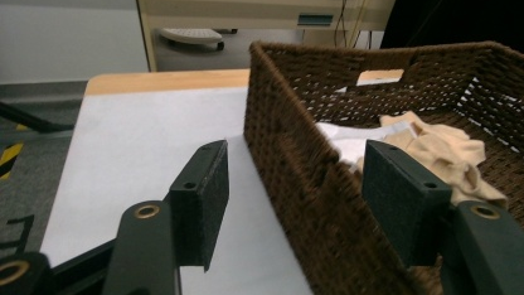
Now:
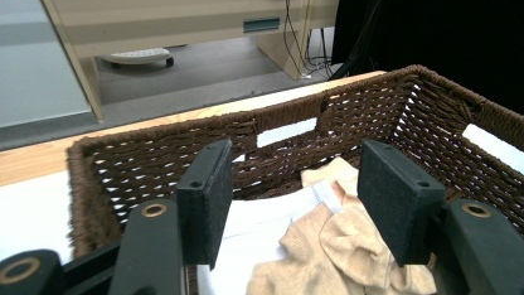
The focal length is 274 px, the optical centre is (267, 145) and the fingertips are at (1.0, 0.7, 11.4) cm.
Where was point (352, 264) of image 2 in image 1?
[433, 169]
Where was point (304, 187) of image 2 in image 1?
[383, 126]
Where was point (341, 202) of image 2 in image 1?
[418, 135]
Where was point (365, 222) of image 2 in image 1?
[443, 145]
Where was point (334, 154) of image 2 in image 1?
[407, 109]
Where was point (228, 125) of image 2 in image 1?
[345, 57]
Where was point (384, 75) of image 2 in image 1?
[464, 44]
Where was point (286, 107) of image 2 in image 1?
[387, 53]
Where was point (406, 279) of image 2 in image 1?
[475, 184]
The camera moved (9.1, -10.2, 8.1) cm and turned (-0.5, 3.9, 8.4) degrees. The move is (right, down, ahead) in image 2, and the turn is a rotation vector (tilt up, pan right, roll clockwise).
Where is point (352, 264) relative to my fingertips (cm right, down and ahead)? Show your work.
In image 1: (433, 169)
Lens distortion: small
Without the rotation = (433, 169) rotated by (0.5, -3.9, -8.4) degrees = (410, 144)
Shift in y = 144 - 264 = -120 px
Pixels from centre = 144 - 145 = -1 px
Depth = (focal length · move down - pixels from centre · move ahead) / shift = (274 · (-10.2) - (-1) · 8.1) / (-120) = (-2794.8 - (-8.1)) / (-120) = -2786.7 / (-120) = 23.2 cm
Right of the camera = (x - centre x) · depth / focal length = (352 - 267) · 23.2 / 274 = 7.2 cm
Down from the camera = (y - centre y) · depth / focal length = (264 - 145) · 23.2 / 274 = 10.1 cm
Offset = (right, down, depth) - fingertips = (7.2, 10.1, 23.2) - (1.0, 0.7, 11.4) = (6.2, 9.4, 11.8) cm
Is that point where the fingertips would close? no
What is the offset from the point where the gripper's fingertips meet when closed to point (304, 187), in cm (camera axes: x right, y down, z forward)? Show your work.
In image 1: (383, 126)
Lens distortion: small
Without the rotation = (383, 126) rotated by (0.5, -3.9, -8.4) degrees = (358, 109)
Shift in y = 109 - 187 = -78 px
Pixels from centre = 109 - 145 = -36 px
Depth = (focal length · move down - pixels from centre · move ahead) / shift = (274 · (-10.2) - (-36) · 8.1) / (-78) = (-2794.8 - (-291.6)) / (-78) = -2503.2 / (-78) = 32.1 cm
Right of the camera = (x - centre x) · depth / focal length = (304 - 267) · 32.1 / 274 = 4.3 cm
Down from the camera = (y - centre y) · depth / focal length = (187 - 145) · 32.1 / 274 = 4.9 cm
Offset = (right, down, depth) - fingertips = (4.3, 4.9, 32.1) - (1.0, 0.7, 11.4) = (3.3, 4.2, 20.7) cm
Is that point where the fingertips would close? no
